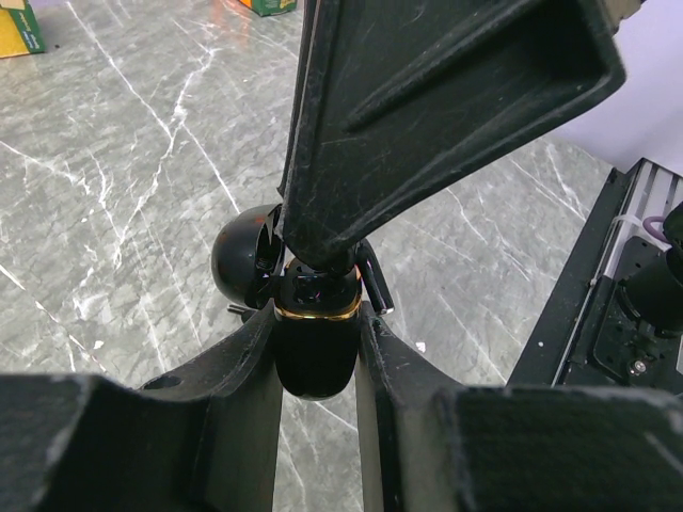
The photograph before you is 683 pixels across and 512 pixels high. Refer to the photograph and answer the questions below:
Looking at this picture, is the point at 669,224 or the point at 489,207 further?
the point at 489,207

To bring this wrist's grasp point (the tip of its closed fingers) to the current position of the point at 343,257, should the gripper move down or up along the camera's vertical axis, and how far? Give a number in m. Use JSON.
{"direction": "up", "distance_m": 0.018}

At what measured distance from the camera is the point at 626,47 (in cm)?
52.3

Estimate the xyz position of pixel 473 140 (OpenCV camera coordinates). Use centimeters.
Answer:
(3.0, -2.7, 9.4)

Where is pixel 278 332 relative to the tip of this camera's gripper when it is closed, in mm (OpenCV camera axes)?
(-11, 2, -36)

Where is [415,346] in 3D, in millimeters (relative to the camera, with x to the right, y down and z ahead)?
(62, 72, 344)

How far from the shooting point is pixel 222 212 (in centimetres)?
39.0

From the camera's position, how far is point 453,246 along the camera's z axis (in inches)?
16.52

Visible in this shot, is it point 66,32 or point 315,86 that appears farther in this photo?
point 66,32

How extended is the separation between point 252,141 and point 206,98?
0.297ft

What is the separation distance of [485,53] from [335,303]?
0.219ft

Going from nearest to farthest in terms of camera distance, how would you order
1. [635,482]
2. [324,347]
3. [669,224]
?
[635,482]
[324,347]
[669,224]

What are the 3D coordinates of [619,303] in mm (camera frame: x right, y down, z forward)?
(273, 44, 404)

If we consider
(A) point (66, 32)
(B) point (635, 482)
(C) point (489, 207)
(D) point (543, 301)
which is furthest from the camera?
(A) point (66, 32)

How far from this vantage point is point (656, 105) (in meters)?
0.542

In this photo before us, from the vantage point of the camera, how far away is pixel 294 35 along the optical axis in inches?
24.30

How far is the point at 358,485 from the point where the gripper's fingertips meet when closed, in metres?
0.182

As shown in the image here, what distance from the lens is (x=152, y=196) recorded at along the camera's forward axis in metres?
0.385

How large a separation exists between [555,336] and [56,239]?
44.3 centimetres

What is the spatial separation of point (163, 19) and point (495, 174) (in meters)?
0.496

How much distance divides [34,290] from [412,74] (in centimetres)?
33.7

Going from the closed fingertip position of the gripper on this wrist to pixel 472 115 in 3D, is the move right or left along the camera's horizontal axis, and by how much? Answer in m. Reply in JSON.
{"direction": "right", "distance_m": 0.035}

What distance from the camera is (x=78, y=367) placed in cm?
28.4

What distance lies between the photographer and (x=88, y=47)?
1.648ft

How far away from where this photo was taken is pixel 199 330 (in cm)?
31.7

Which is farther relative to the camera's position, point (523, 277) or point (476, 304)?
point (523, 277)

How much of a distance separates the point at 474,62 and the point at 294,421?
26.2 cm
